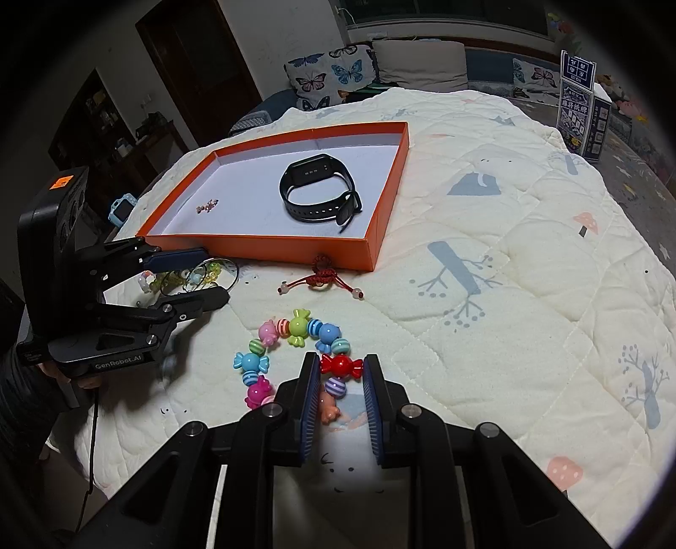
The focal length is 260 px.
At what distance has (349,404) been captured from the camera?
0.118 meters

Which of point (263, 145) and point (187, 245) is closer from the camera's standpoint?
point (187, 245)

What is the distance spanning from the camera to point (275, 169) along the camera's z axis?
0.285 meters

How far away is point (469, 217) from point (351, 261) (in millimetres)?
91

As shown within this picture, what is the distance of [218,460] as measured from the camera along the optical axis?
60 millimetres

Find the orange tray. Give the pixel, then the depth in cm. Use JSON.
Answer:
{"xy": [262, 246], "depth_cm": 17.8}

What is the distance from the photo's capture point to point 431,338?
12.6cm

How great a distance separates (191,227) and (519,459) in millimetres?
335

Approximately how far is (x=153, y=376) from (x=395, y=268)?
19.9 cm

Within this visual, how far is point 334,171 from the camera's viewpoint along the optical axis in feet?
0.787

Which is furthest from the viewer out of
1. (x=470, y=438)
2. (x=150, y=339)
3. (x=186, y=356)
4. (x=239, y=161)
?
(x=239, y=161)

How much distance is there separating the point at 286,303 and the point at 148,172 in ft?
11.151

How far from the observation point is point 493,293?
128mm

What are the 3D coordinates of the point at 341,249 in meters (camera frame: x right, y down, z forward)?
(0.001, -0.026, 0.155)

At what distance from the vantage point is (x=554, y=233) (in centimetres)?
13.4

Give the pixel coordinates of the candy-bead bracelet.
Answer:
(296,327)

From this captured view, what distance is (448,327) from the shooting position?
0.413 ft

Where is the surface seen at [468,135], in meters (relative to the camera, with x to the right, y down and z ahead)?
(0.149, -0.181, 0.233)

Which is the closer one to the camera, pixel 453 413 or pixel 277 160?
pixel 453 413
